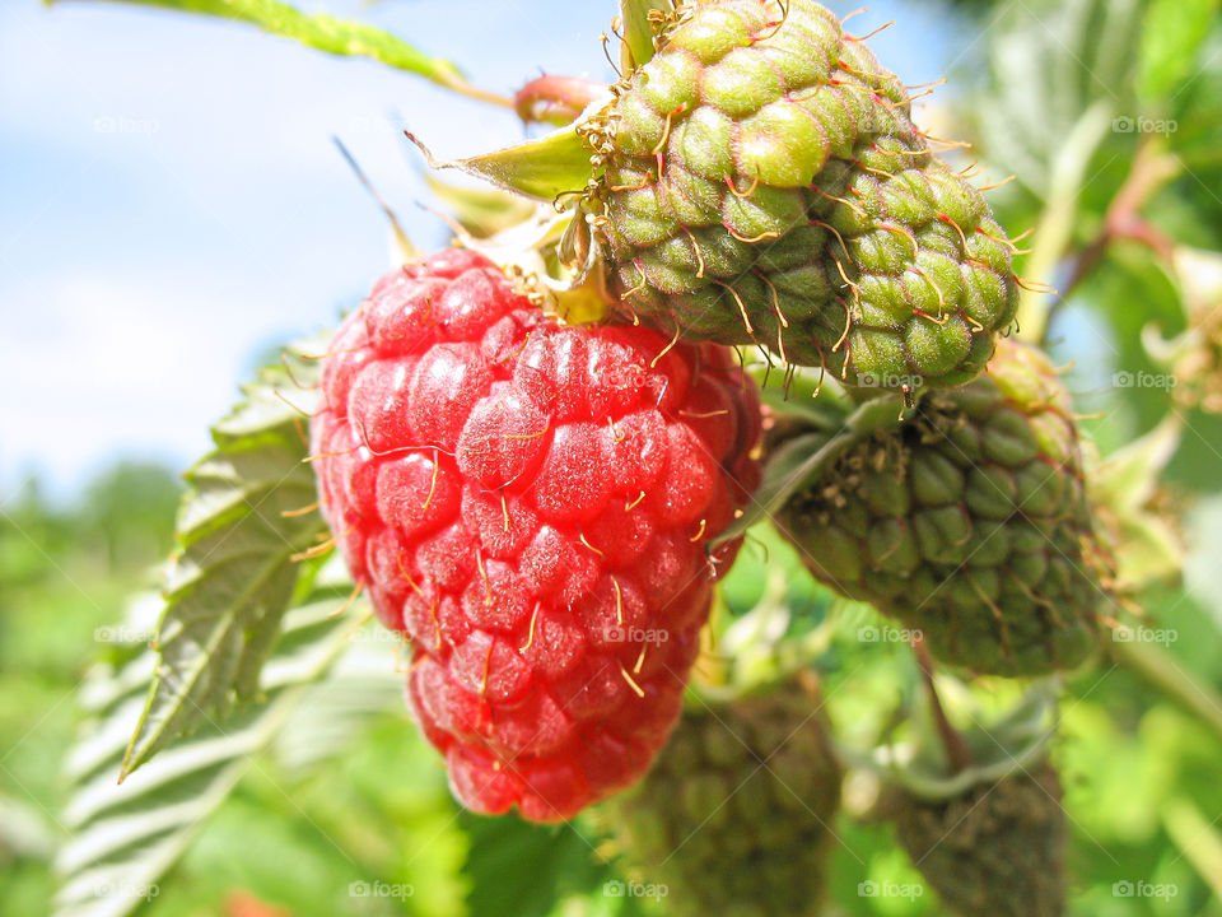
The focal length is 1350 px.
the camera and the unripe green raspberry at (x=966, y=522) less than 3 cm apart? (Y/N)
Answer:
N.
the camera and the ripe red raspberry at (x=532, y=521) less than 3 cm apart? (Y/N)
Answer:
N.
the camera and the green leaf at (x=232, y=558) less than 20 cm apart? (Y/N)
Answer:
Y.
